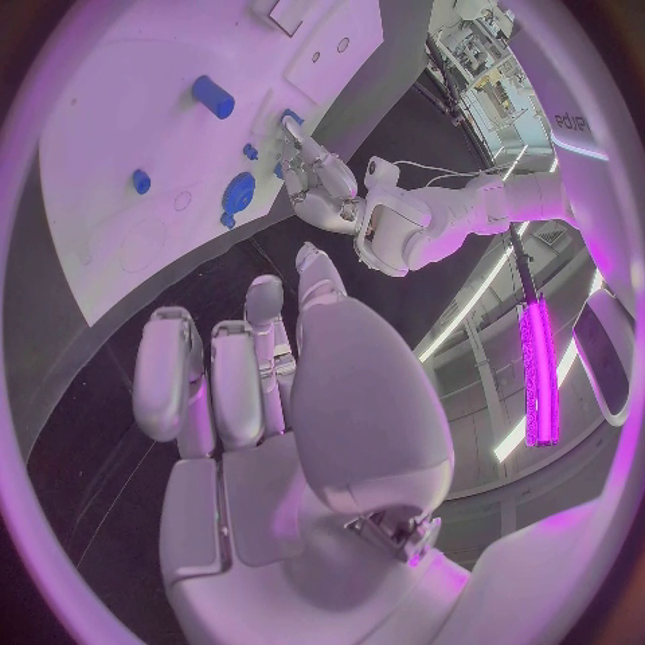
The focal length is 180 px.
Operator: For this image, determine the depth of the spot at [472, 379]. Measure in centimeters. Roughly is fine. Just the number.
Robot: 197
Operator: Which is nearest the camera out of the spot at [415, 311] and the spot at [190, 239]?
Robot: spot at [190, 239]
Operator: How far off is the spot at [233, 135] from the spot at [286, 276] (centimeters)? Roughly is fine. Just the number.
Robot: 72
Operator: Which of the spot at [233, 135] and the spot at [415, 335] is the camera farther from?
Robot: spot at [415, 335]
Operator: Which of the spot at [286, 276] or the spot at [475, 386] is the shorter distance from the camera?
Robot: spot at [286, 276]
